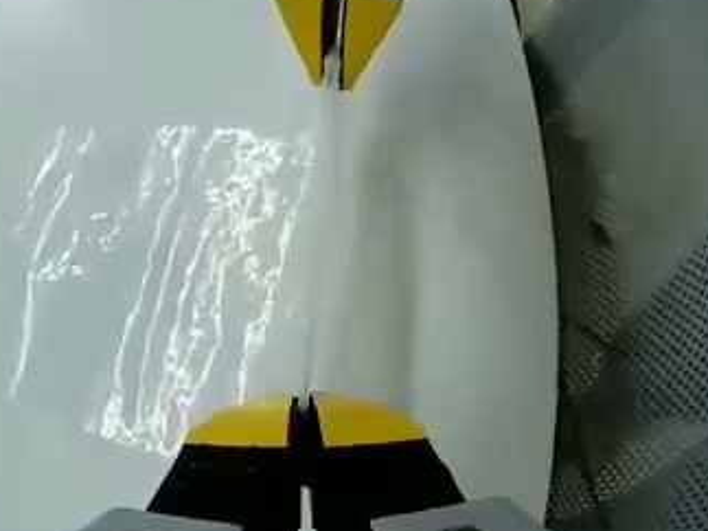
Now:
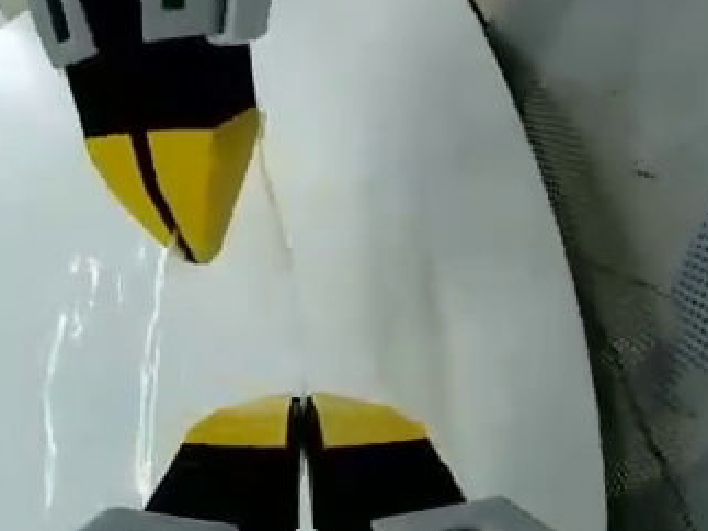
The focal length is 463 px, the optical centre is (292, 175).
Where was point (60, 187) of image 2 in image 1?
[56, 75]
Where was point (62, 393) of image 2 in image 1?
[8, 286]
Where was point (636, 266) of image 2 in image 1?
[615, 307]
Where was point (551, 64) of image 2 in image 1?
[580, 99]
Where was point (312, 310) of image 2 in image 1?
[298, 262]
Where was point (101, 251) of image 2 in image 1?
[86, 148]
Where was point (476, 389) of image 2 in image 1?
[445, 381]
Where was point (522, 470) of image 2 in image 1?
[472, 471]
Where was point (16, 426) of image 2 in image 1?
out of view
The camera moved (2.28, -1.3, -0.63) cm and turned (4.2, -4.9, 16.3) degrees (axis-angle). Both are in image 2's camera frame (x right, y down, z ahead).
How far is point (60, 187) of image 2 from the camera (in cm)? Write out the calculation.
Same point in image 1: (56, 75)
Lens distortion: too large to triangulate
Depth ≈ 34.3 cm
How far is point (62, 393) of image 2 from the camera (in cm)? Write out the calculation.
Same point in image 1: (8, 286)
Lens distortion: too large to triangulate
Depth ≈ 22.4 cm
